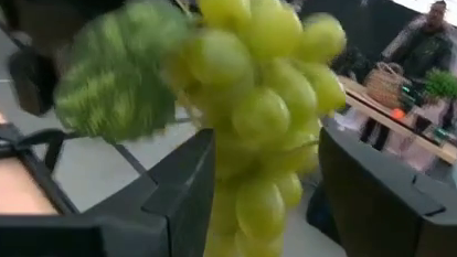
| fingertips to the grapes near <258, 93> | 0.6 inches. |
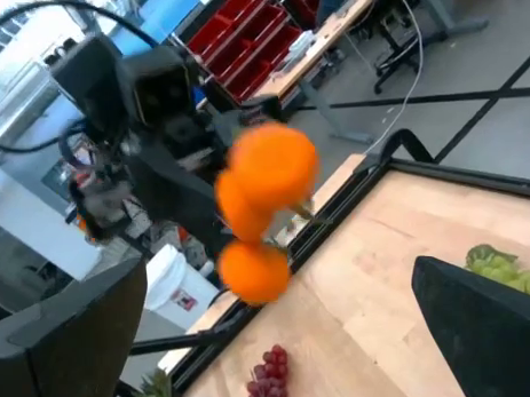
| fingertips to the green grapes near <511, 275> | 15.3 inches. |
